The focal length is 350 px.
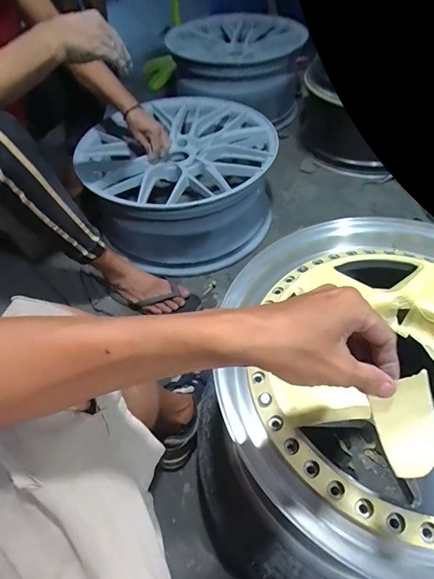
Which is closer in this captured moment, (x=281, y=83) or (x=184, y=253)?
(x=184, y=253)

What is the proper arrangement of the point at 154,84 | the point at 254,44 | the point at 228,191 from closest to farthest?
the point at 228,191 < the point at 254,44 < the point at 154,84

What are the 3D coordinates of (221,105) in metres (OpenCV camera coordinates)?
(0.015, -0.567, 1.087)

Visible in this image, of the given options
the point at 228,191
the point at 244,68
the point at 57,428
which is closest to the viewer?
the point at 57,428

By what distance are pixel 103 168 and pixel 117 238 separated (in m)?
0.208

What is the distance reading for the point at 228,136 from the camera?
99.2cm

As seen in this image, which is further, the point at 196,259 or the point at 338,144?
the point at 338,144

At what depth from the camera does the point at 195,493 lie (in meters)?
0.650

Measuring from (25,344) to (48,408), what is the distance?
0.048m

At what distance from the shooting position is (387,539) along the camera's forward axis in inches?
13.15

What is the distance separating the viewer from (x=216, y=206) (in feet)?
2.825

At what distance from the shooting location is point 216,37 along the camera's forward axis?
4.640 ft

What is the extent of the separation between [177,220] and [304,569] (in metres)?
0.707

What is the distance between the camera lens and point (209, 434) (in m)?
0.580

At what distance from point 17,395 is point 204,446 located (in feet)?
1.366

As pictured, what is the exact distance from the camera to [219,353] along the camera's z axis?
225mm

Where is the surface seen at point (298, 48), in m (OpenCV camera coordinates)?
(0.297, -0.880, 1.292)

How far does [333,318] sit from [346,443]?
1.822 ft

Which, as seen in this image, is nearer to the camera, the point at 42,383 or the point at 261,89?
the point at 42,383

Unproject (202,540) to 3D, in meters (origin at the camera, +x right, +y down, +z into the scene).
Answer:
(-0.025, 0.430, 0.604)

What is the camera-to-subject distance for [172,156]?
0.999m

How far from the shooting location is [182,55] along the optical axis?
1.240 metres

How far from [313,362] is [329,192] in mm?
1075
